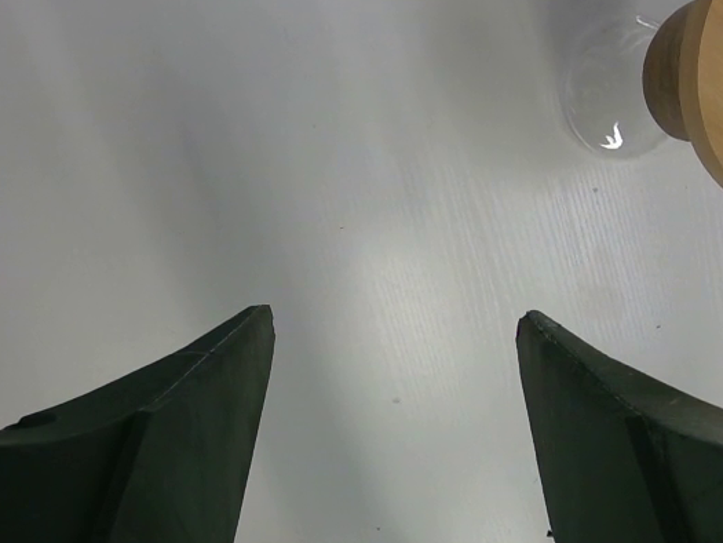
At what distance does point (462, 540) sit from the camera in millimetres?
385

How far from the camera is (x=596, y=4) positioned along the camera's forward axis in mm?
305

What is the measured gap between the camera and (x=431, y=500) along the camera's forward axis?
1.236ft

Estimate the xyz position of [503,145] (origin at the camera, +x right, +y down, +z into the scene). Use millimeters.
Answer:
(87, -77, 322)

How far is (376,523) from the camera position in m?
0.38

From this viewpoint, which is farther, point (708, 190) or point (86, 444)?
point (708, 190)

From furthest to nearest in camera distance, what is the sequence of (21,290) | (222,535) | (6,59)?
(21,290), (6,59), (222,535)

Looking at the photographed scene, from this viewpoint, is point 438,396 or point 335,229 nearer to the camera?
point 335,229

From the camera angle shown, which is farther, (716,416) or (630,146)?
(630,146)

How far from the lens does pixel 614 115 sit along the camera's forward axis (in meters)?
0.32

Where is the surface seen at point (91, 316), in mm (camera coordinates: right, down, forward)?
(-165, 27, 337)

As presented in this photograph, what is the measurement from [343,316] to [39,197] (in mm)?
192

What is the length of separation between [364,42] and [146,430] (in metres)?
0.28

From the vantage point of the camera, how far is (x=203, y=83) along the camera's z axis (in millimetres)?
308

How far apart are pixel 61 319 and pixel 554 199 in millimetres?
313

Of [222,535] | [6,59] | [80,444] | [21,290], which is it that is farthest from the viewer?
[21,290]

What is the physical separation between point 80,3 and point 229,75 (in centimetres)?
8.7

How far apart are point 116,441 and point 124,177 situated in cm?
28.0

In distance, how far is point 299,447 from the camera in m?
0.36

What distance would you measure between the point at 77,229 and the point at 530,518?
1.176 ft

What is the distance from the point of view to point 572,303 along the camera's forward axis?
347 mm

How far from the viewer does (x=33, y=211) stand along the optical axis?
0.32 metres

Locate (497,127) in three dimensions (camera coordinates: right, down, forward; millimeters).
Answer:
(83, -87, 319)
